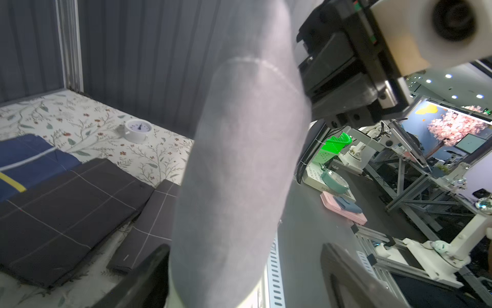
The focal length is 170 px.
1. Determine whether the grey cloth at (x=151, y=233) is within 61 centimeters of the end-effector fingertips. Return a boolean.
true
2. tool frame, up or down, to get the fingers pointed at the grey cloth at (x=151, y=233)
down
